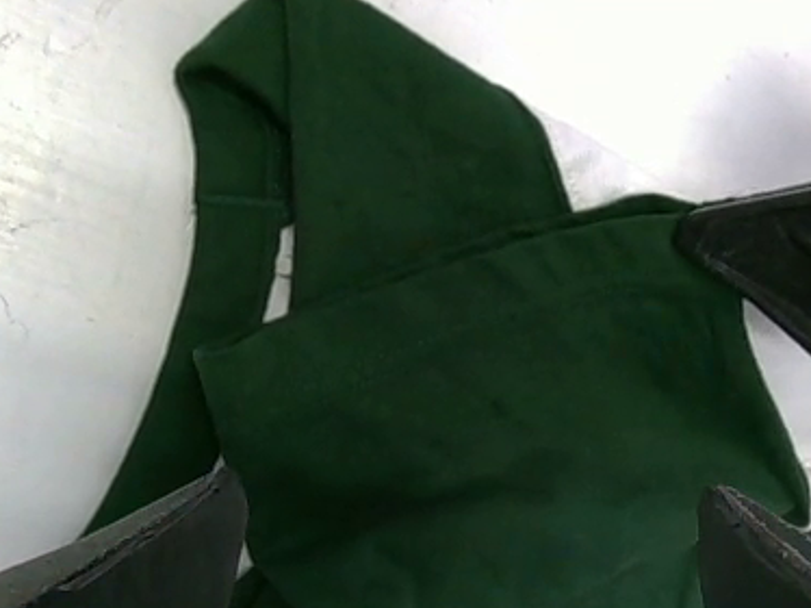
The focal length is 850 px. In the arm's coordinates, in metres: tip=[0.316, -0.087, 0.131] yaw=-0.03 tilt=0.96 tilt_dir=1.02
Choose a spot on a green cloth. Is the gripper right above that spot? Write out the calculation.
Green cloth: pixel (488, 415)
Spot straight below the gripper: (265, 432)
Offset right in the image ≈ 0.074 m
Offset up in the image ≈ 0.001 m
Image right, in the arm's axes = (cos(yaw), sin(yaw)) = (cos(-0.03), sin(-0.03)) = (1.000, -0.030)
Image up, in the arm's axes = (-sin(yaw), cos(yaw)) = (0.030, 1.000)
Move = offset right * image right + offset up * image up = 0.074 * (1.000, -0.030) + 0.001 * (0.030, 1.000) = (0.074, -0.001) m
Goal = tip + move = (0.316, -0.087) + (0.074, -0.001) = (0.390, -0.088) m
Distance to move = sqrt(0.074^2 + (-0.001)^2) = 0.074 m
Lined up (within 0.02 m)? 0.074 >= 0.02, so no
